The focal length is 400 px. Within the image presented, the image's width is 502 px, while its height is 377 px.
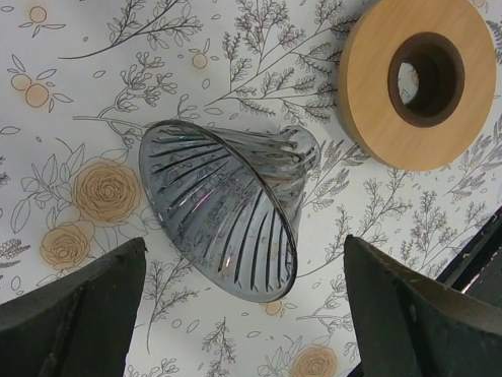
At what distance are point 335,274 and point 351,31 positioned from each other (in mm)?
172

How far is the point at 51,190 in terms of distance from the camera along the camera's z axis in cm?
22.7

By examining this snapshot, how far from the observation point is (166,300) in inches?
10.18

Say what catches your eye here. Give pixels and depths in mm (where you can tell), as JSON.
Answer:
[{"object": "smoky grey ribbed cone", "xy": [221, 203], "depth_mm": 258}, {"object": "ring", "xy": [415, 72]}]

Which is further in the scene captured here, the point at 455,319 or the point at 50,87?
the point at 50,87

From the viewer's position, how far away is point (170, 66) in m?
0.237

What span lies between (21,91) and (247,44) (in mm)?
133

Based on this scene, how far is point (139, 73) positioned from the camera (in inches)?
9.14

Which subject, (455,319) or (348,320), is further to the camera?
(348,320)

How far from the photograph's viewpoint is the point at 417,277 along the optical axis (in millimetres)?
103

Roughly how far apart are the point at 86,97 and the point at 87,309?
163 mm

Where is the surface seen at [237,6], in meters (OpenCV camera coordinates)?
(-0.008, -0.111, 0.243)

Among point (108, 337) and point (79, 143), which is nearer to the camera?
point (108, 337)

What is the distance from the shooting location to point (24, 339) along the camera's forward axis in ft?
0.224

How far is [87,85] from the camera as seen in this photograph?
0.225m

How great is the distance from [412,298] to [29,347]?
0.078 metres

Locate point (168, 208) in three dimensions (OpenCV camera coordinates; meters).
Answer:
(-0.052, 0.013, 0.247)

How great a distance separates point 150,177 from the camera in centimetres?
23.8
